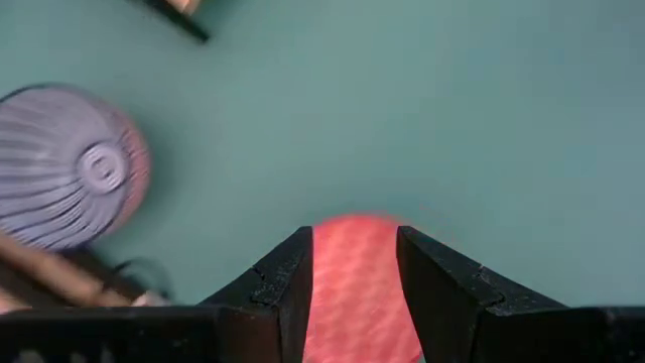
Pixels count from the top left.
> Estimate how far from the lens the red bowl at (x=355, y=287) is.
9.7 inches.
> Find how much the red bowl at (x=355, y=287) is above or below the end effector axis, per the wrist camera.
4.0 inches down.
